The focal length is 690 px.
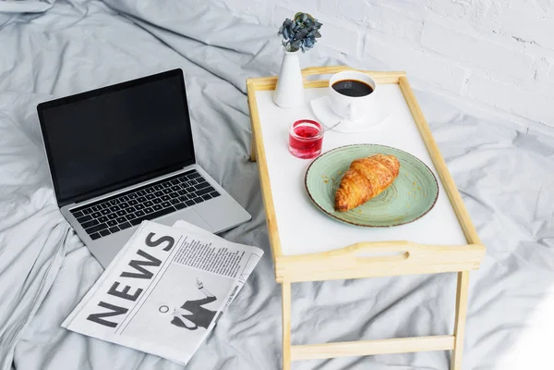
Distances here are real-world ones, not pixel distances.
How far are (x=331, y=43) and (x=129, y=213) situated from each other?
89cm

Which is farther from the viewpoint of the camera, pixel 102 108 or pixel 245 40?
pixel 245 40

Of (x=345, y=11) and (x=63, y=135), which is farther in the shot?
(x=345, y=11)

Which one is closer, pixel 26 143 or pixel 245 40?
pixel 26 143

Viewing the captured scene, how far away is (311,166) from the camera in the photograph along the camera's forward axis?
1.19 metres

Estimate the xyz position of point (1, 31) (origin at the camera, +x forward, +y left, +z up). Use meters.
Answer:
(1.93, 0.77, 0.43)

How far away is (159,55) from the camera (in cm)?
189

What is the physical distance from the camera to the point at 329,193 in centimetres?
114

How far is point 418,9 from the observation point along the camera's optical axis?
178cm

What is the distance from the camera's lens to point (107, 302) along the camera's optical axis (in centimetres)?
124

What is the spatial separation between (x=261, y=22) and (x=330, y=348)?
1.26 meters

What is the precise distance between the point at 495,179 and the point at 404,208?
0.48m

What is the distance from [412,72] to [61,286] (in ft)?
3.60

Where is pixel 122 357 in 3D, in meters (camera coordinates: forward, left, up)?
(1.16, 0.26, -0.29)

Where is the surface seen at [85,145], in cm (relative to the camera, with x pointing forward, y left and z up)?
(137, 38, 8)

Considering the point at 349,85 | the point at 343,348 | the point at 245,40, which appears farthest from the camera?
the point at 245,40

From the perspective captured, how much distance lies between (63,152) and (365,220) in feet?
2.05

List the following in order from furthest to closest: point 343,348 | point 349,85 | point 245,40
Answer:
point 245,40, point 349,85, point 343,348

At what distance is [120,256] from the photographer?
1313 mm

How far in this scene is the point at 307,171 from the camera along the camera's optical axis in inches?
46.2

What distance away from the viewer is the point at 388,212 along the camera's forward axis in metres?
1.11

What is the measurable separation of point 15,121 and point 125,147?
390mm

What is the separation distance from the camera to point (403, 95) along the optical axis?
142cm
